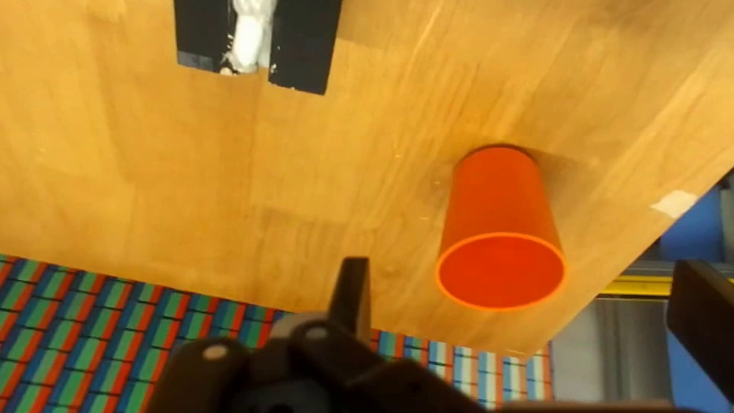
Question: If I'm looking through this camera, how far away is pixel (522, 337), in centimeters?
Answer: about 53.6 cm

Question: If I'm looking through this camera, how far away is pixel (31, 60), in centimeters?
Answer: about 35.2 cm

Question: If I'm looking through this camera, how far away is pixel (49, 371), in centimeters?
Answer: about 74.8 cm

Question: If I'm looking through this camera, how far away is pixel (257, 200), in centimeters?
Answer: about 42.5 cm

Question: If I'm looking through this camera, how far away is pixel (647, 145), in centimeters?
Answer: about 34.2 cm

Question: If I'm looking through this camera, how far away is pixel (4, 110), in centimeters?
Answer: about 38.7 cm

